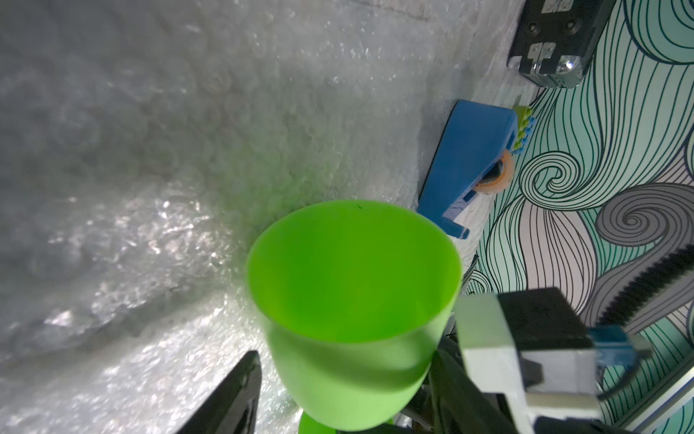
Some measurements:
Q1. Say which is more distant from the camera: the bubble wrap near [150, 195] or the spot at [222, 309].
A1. The spot at [222, 309]

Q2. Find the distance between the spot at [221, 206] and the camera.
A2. ~9.5 centimetres

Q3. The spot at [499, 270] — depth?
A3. ~64.4 centimetres

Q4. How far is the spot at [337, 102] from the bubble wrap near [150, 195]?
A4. ~8.6 centimetres

